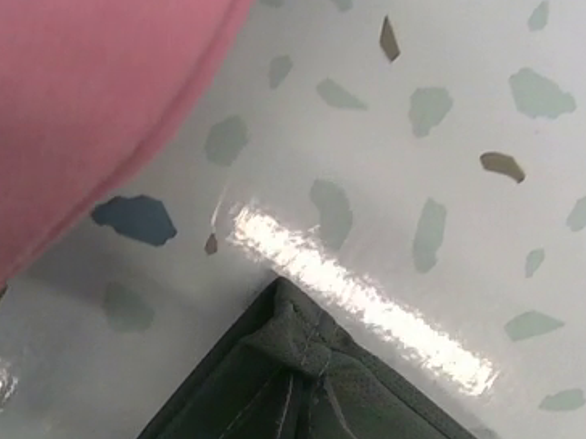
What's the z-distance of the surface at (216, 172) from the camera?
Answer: 6.1 inches.
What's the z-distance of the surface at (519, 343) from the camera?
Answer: 6.8 inches.
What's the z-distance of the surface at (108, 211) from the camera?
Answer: 6.0 inches.
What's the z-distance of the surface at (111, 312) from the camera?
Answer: 6.0 inches.
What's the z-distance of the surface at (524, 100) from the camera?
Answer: 6.7 inches.
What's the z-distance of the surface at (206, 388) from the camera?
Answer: 6.1 inches.
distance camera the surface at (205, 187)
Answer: 6.1 inches.
